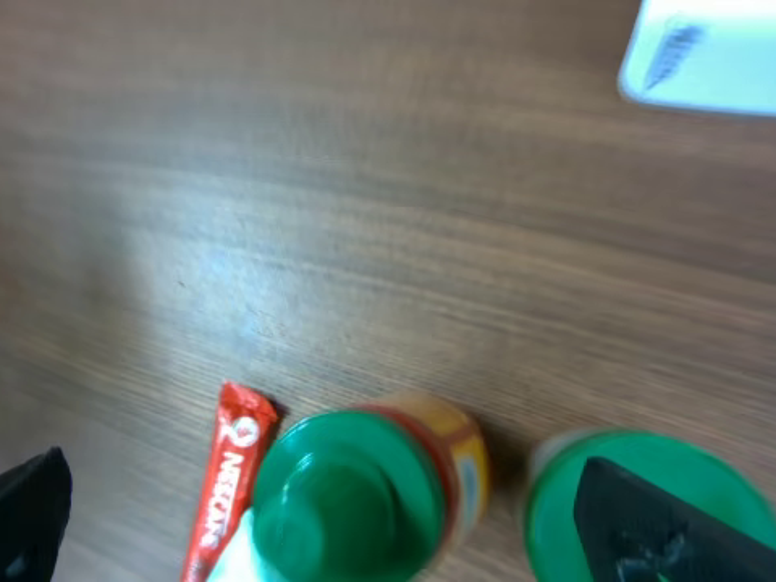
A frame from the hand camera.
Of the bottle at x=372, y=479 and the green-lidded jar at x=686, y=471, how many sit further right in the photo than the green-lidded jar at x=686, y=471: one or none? none
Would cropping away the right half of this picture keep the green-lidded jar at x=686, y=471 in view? no
